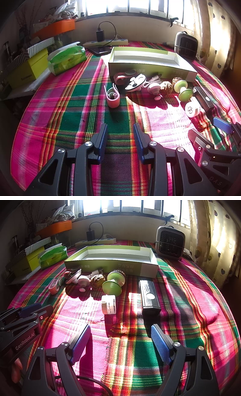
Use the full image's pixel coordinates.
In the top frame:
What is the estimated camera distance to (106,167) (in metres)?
0.091

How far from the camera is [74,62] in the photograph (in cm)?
25.7

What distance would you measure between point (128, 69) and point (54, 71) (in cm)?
22.5

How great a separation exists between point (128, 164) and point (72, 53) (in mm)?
336

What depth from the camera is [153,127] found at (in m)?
0.126

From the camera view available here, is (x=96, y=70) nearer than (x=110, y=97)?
No

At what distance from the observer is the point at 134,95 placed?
0.562 feet

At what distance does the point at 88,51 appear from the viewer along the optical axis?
0.380m

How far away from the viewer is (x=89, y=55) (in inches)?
13.21

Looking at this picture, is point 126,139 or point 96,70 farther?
point 96,70

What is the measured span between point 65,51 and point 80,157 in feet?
1.043

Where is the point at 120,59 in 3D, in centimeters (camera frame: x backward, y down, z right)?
(-28.2, -14.3, 0.2)

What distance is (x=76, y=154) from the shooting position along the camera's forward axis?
6.2cm

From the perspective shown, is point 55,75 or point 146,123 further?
point 55,75

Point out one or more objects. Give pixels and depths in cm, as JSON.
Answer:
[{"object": "walnut", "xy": [166, 87], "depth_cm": 15.6}, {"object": "small fan", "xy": [186, 43], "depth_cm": 26.1}, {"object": "open green-and-white box", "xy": [150, 66], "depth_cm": 18.5}, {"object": "white round case", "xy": [192, 109], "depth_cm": 12.1}, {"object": "power strip", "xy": [105, 42], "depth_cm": 41.8}, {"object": "green spool", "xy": [183, 88], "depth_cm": 14.9}]

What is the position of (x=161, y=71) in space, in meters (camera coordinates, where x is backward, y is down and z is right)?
(-0.192, -0.071, 0.096)

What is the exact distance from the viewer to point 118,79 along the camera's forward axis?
0.177 m

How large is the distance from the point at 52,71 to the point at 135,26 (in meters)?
0.558
